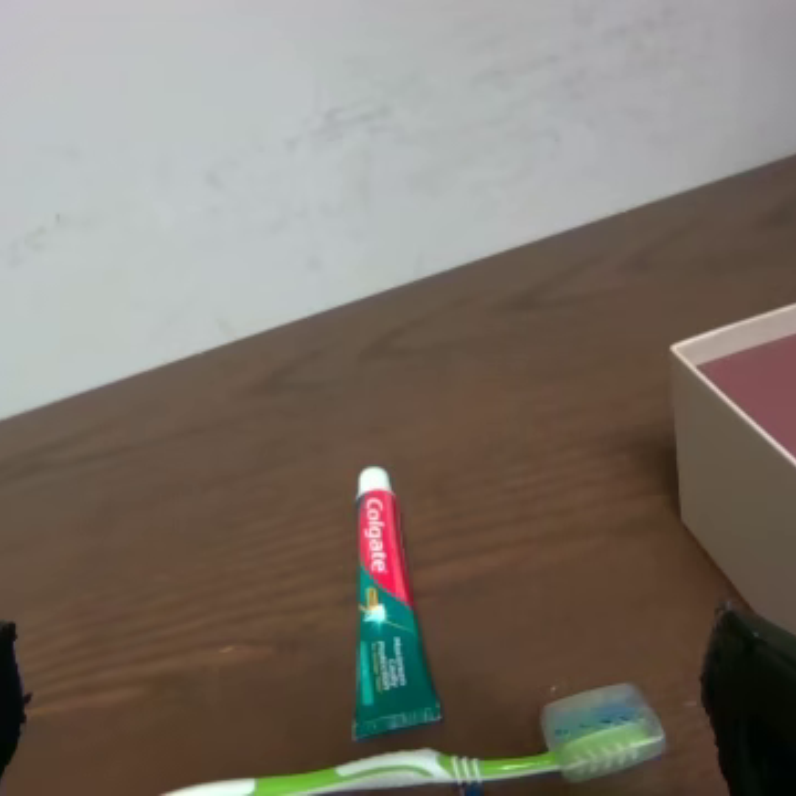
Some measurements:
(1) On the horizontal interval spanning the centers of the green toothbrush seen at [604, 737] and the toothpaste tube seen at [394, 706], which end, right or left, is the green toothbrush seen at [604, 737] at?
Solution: right
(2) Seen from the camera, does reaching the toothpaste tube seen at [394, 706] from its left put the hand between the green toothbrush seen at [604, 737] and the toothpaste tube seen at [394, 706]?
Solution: no
